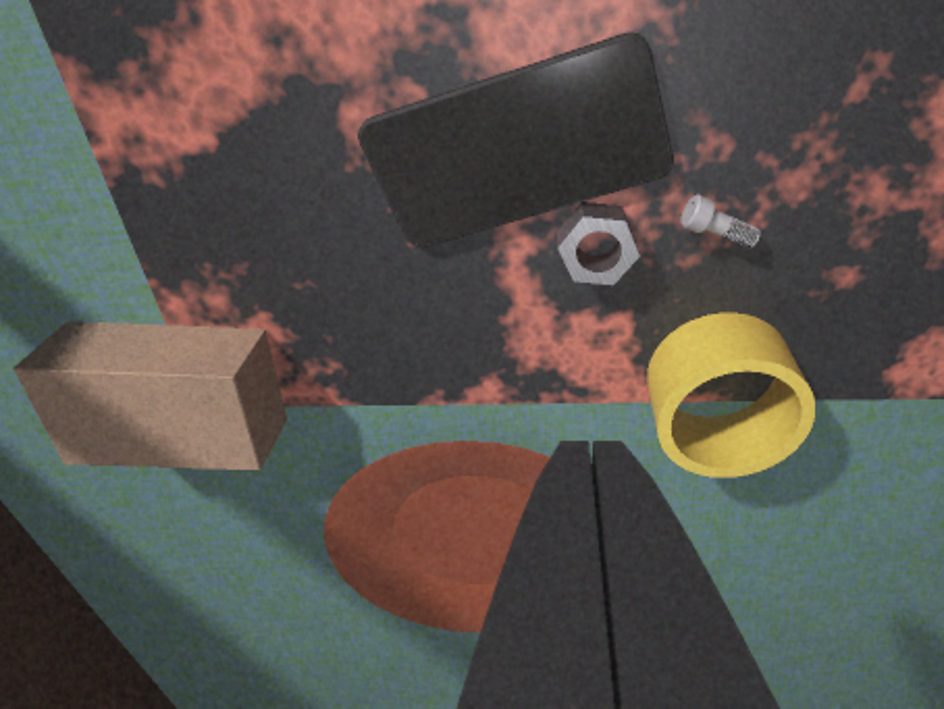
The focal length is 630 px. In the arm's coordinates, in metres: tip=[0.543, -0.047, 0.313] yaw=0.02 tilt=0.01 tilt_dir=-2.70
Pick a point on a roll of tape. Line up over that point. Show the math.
Roll of tape: at (737, 431)
Going straight down, the gripper lands at: (567, 145)
Error right in the image ≈ 0.115 m
Error up in the image ≈ -0.184 m
Image right, in the arm's axes = (cos(yaw), sin(yaw)) = (cos(0.02), sin(0.02)) = (1.000, 0.020)
Image up, in the arm's axes = (-sin(yaw), cos(yaw)) = (-0.020, 1.000)
Move = error right · image right + error up · image up = 0.115 · (1.000, 0.020) + (-0.184) · (-0.020, 1.000) = (0.119, -0.182) m
New position = tip + move = (0.543, -0.047) + (0.119, -0.182) = (0.662, -0.229) m
Length of the move = √(0.119² + (-0.182)²) = 0.217 m
Already lined up (within 0.02 m)? 0.217 ≥ 0.02, so no
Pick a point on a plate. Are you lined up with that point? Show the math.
Plate: at (431, 529)
Going straight down, the gripper lands at: (567, 145)
Error right in the image ≈ -0.098 m
Error up in the image ≈ -0.299 m
Image right, in the arm's axes = (cos(yaw), sin(yaw)) = (cos(0.02), sin(0.02)) = (1.000, 0.020)
Image up, in the arm's axes = (-sin(yaw), cos(yaw)) = (-0.020, 1.000)
Move = error right · image right + error up · image up = -0.098 · (1.000, 0.020) + (-0.299) · (-0.020, 1.000) = (-0.092, -0.301) m
New position = tip + move = (0.543, -0.047) + (-0.092, -0.301) = (0.451, -0.348) m
Length of the move = √((-0.092)² + (-0.301)²) = 0.315 m
Lined up (within 0.02 m)? 0.315 ≥ 0.02, so no
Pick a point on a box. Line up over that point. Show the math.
Box: at (156, 396)
Going straight down, the gripper lands at: (567, 145)
Error right in the image ≈ -0.227 m
Error up in the image ≈ -0.129 m
Image right, in the arm's axes = (cos(yaw), sin(yaw)) = (cos(0.02), sin(0.02)) = (1.000, 0.020)
Image up, in the arm's axes = (-sin(yaw), cos(yaw)) = (-0.020, 1.000)
Move = error right · image right + error up · image up = -0.227 · (1.000, 0.020) + (-0.129) · (-0.020, 1.000) = (-0.224, -0.134) m
New position = tip + move = (0.543, -0.047) + (-0.224, -0.134) = (0.319, -0.181) m
Length of the move = √((-0.224)² + (-0.134)²) = 0.261 m
Already lined up (within 0.02 m)? 0.261 ≥ 0.02, so no
